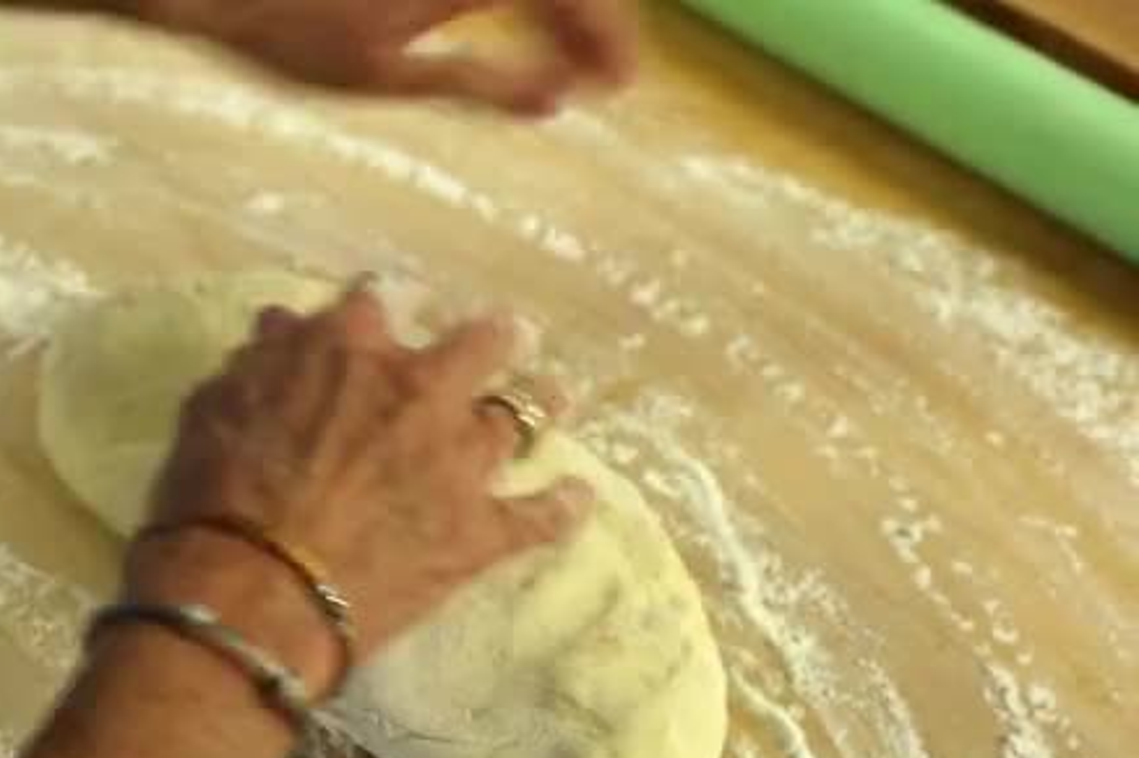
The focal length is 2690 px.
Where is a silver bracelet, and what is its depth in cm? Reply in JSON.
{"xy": [241, 657], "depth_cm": 71.4}
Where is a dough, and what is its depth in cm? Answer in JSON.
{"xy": [504, 660], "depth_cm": 90.5}
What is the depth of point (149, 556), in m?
0.73
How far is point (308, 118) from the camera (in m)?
1.16
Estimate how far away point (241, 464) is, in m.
0.75
